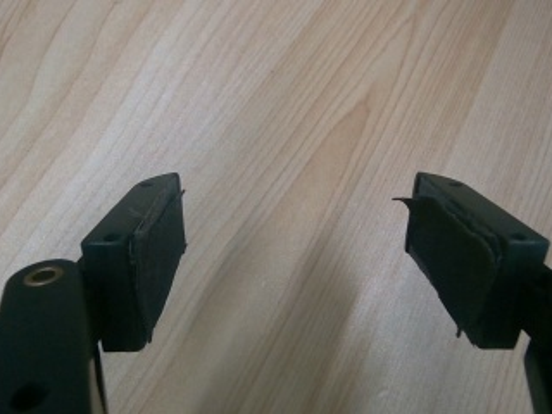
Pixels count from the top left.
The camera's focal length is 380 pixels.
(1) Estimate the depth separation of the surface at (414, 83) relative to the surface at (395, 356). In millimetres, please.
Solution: 35 mm
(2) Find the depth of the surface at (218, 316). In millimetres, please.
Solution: 120 mm
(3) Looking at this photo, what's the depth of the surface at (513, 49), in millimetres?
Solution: 167 mm
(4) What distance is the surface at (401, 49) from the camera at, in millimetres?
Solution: 162 mm
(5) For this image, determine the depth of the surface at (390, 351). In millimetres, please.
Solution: 121 mm
